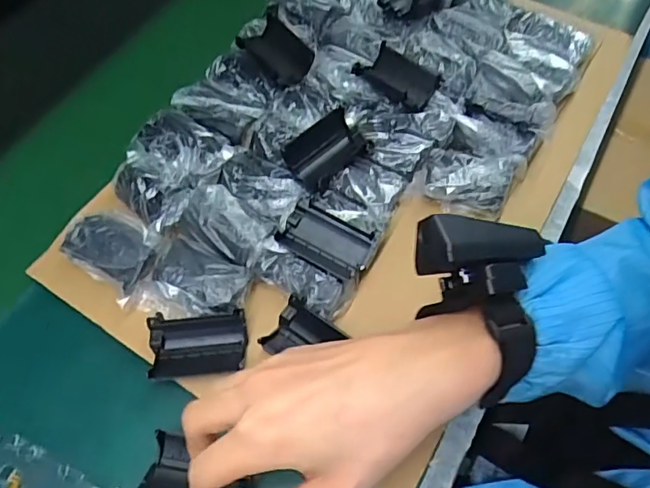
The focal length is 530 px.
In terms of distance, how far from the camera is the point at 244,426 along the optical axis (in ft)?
0.825

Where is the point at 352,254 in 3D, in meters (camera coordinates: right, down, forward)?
(0.022, 0.008, 0.409)

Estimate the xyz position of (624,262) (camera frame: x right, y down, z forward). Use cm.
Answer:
(17.7, 1.1, 30.1)

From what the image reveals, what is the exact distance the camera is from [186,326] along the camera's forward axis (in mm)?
398

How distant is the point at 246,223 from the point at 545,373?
9.84 inches

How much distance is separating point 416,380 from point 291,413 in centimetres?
6.2

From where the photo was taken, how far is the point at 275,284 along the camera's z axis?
1.349 ft

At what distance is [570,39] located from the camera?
506 mm

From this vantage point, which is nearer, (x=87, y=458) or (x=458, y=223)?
(x=458, y=223)

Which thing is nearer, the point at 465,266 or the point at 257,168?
the point at 465,266

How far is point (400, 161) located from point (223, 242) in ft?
0.541

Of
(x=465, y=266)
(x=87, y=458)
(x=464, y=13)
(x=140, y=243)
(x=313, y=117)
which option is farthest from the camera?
(x=464, y=13)

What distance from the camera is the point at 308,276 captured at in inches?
15.71

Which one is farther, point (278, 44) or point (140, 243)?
point (278, 44)

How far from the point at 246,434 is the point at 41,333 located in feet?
0.808

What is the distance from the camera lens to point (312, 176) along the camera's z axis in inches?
17.56

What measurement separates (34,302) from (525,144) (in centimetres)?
42.4

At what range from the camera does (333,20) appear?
53.1 centimetres

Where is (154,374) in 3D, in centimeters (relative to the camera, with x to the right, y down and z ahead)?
(-12.2, 9.3, 38.5)

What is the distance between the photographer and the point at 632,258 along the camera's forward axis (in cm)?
30.3

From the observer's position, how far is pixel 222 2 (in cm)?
109.3

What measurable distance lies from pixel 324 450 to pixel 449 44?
40.8 cm

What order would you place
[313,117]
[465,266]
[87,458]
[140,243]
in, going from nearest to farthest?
1. [465,266]
2. [87,458]
3. [140,243]
4. [313,117]
